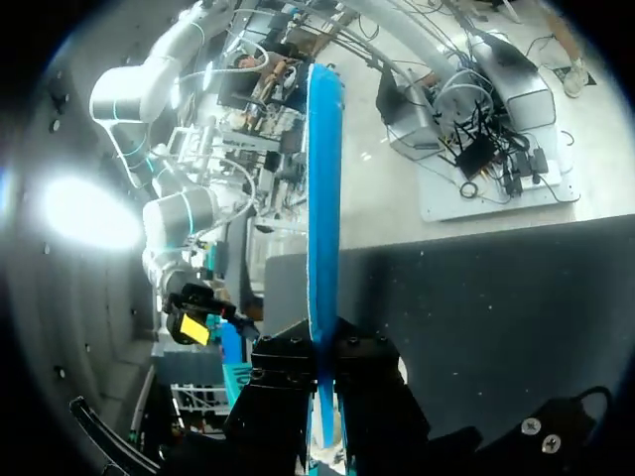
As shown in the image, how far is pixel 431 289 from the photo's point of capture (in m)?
0.20

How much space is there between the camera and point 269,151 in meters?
2.15

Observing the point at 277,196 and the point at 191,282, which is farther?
the point at 277,196

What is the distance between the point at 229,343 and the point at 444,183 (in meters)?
1.65

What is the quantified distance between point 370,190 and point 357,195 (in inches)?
5.16

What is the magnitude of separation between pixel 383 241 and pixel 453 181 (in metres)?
0.56

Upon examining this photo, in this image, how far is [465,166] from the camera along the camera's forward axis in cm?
68.8

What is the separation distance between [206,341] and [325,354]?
187 millimetres

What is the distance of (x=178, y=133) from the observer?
1442 millimetres

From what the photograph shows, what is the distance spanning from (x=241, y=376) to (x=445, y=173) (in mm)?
1136

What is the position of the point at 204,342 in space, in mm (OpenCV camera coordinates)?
(-136, 113, 194)

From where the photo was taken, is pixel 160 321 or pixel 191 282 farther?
pixel 160 321

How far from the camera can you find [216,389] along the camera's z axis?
3025 millimetres

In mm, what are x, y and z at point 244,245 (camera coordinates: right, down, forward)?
(-486, 6, 1229)

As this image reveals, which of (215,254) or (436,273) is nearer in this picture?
(436,273)

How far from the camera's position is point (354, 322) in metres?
0.30

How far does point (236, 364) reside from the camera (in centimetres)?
60.4

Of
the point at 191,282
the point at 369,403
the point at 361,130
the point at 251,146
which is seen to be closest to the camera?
the point at 369,403

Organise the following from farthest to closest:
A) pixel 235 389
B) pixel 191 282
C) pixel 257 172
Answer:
pixel 257 172
pixel 235 389
pixel 191 282

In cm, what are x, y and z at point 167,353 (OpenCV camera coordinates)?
(-131.3, 91.7, 121.2)

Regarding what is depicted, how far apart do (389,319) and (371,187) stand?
4.007ft

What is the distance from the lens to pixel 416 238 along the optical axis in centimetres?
100.1

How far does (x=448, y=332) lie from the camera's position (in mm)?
173
